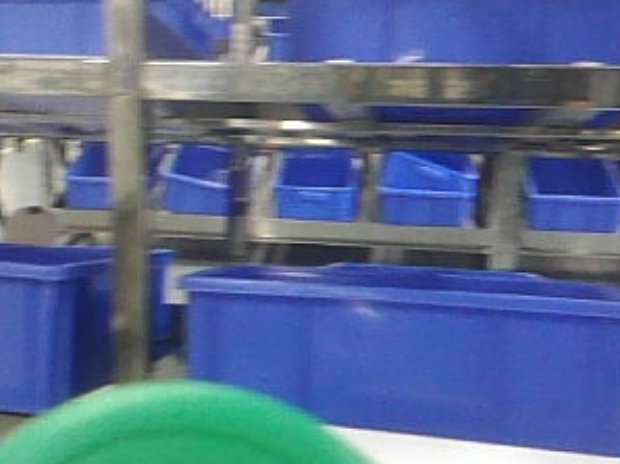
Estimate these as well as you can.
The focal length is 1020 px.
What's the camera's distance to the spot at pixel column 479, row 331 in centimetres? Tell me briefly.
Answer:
About 105 cm from the camera.
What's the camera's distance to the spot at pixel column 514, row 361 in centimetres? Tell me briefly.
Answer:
About 105 cm from the camera.
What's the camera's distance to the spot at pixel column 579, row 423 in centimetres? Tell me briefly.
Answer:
About 105 cm from the camera.
